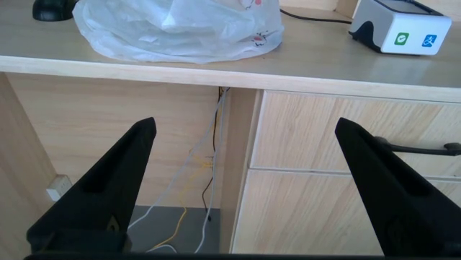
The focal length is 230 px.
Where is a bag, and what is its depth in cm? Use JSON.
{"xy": [197, 31], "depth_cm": 24.8}
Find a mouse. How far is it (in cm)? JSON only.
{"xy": [50, 10], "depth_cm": 36.2}
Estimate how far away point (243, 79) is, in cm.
27.8
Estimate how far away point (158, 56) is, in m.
0.27
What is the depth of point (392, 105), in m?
0.29
